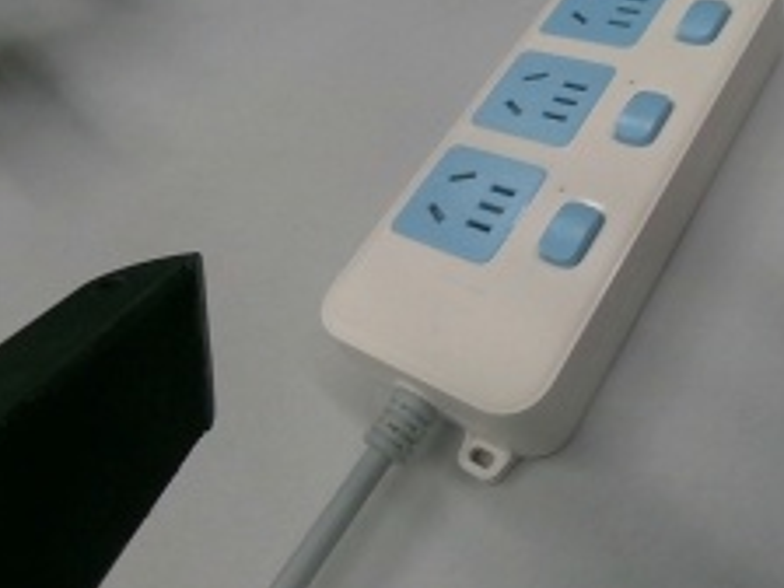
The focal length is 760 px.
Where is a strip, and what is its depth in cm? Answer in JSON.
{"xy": [568, 183], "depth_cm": 20.4}
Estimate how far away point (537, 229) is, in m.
0.20
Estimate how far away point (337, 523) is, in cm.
17.9
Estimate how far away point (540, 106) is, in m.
0.23
